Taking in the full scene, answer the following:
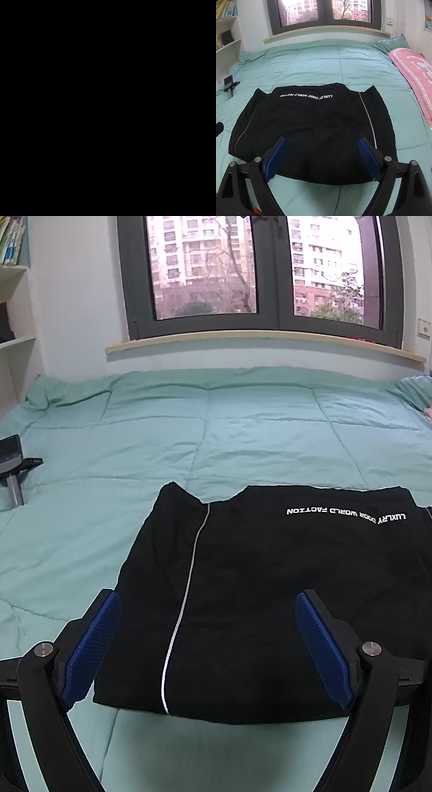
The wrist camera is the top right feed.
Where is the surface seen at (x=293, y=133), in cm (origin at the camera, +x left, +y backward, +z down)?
(7.7, -24.1, 6.2)

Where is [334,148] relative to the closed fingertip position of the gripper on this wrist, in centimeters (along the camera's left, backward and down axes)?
(-2.2, -8.9, 5.1)

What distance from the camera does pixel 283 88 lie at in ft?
1.162

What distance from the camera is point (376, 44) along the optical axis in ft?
2.592

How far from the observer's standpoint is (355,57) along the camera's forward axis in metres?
0.713

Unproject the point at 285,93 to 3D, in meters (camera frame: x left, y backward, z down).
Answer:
(0.129, -0.329, -0.047)

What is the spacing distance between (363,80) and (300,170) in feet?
1.672

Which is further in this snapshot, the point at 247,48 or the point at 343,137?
the point at 247,48

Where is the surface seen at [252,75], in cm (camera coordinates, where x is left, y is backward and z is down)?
(61.1, -68.3, -28.4)

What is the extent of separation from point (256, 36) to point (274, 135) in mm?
1262

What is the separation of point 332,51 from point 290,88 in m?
0.668

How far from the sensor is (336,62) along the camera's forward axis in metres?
0.690

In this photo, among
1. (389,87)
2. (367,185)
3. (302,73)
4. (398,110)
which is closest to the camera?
(367,185)

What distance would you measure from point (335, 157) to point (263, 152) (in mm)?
176

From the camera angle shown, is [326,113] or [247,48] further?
[247,48]

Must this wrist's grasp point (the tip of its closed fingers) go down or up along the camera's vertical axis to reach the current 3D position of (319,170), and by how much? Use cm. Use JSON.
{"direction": "down", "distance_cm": 9.1}

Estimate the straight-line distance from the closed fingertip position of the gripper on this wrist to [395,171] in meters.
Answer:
0.094

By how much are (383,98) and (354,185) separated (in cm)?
37.4

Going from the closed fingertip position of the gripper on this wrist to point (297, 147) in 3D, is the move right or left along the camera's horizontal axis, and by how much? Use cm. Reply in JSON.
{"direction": "left", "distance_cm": 6.2}

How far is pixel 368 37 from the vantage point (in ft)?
2.661

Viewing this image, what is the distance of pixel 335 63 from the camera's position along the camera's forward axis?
66.8cm

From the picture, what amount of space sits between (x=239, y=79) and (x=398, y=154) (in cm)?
118.4

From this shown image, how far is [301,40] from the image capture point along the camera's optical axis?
0.896 meters

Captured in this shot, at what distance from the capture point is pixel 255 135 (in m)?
0.248

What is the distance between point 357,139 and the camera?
0.761ft

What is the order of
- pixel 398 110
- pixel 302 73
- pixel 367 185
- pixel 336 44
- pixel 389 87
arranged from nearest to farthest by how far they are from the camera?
pixel 367 185, pixel 398 110, pixel 389 87, pixel 302 73, pixel 336 44

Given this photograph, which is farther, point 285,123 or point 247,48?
point 247,48
